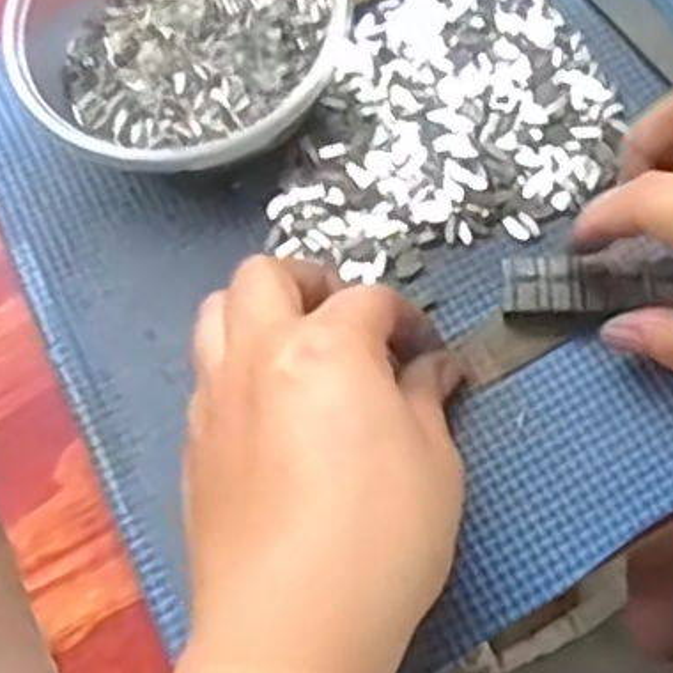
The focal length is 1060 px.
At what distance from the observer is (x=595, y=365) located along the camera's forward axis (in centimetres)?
34.2

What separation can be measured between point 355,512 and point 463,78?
0.594ft

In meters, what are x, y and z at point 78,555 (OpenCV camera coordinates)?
(-0.081, 0.068, 0.361)

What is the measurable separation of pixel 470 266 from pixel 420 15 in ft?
0.341

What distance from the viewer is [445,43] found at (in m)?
0.384

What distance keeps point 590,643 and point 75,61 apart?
2.742 ft

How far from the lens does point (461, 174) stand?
0.367 metres

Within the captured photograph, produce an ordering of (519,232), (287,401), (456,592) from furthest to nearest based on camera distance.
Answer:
1. (519,232)
2. (456,592)
3. (287,401)

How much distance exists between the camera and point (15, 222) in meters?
0.390

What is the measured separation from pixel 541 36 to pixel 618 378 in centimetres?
13.3

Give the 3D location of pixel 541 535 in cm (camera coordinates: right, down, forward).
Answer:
(6.4, 6.2, 33.4)

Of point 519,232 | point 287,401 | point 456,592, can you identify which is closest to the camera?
point 287,401

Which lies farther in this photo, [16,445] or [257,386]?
[16,445]

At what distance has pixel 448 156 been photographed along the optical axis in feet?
1.205

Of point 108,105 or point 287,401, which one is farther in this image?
point 108,105

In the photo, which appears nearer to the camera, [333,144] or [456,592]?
[456,592]

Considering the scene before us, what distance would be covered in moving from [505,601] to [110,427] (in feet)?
0.455

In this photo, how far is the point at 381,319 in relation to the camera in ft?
1.002

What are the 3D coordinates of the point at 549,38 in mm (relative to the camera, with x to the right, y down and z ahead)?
(79, -111, 380)

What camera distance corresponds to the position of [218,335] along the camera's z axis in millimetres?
322

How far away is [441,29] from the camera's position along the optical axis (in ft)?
1.271

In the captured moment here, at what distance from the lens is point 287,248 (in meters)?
0.368

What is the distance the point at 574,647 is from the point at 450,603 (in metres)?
0.777
